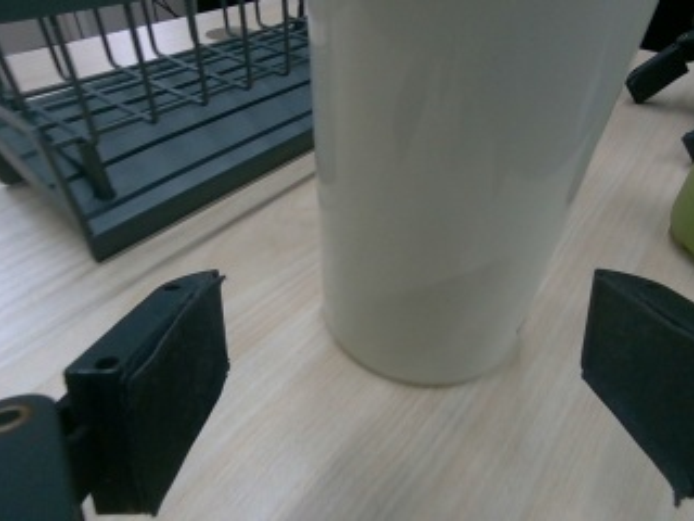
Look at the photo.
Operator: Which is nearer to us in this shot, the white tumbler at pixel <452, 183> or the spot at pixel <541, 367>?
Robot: white tumbler at pixel <452, 183>
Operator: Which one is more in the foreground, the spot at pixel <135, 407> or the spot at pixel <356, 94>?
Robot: spot at pixel <135, 407>
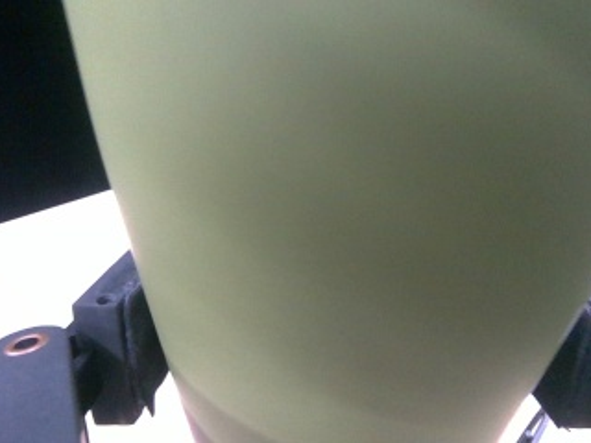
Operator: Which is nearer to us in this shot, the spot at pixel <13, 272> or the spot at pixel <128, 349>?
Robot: spot at pixel <128, 349>
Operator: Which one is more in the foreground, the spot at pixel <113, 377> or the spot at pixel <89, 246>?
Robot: spot at pixel <113, 377>
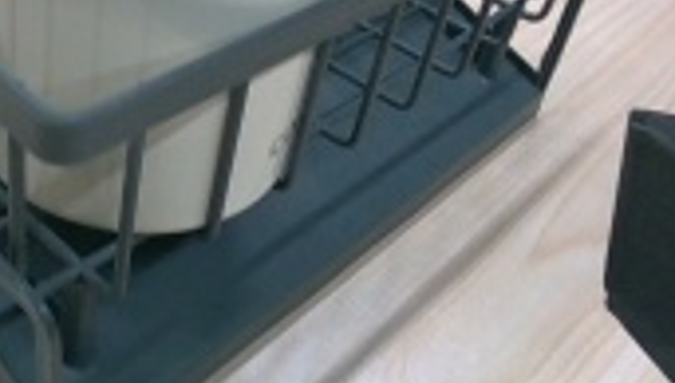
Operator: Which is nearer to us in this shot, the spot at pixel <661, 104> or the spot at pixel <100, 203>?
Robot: spot at pixel <100, 203>
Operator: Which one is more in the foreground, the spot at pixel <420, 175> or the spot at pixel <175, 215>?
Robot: spot at pixel <175, 215>
